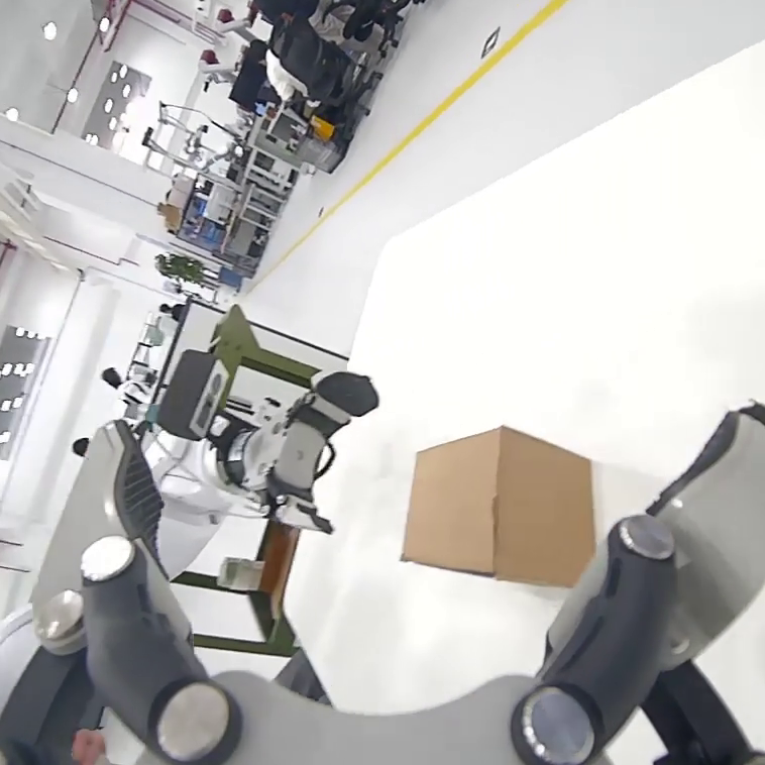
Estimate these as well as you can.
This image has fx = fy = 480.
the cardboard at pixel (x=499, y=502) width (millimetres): 118
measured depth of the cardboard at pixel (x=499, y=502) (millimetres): 272
